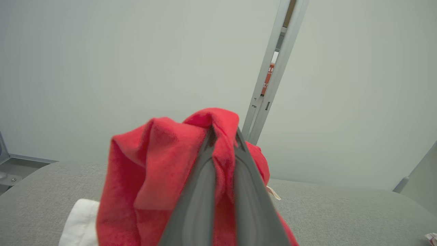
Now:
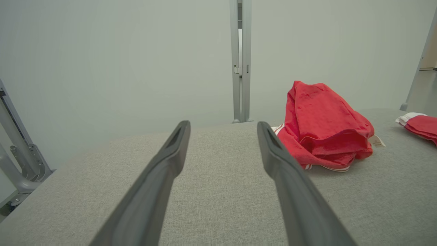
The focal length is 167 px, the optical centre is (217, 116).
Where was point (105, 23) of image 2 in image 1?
[120, 11]
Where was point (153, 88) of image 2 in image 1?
[155, 100]
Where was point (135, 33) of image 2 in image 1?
[154, 34]
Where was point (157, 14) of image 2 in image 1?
[187, 20]
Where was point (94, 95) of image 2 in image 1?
[83, 88]
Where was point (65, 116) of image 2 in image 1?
[40, 101]
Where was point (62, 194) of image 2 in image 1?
out of view
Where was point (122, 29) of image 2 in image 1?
[139, 24]
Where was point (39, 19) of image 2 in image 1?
out of view
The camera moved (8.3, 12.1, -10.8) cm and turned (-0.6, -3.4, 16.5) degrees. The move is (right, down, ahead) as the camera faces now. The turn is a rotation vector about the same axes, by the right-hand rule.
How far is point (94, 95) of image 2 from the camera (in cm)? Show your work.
Match in image 1: (83, 88)
Lens distortion: too large to triangulate
Depth: about 70.7 cm
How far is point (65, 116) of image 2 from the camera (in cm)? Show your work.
Match in image 1: (40, 101)
Lens distortion: too large to triangulate
Depth: about 72.7 cm
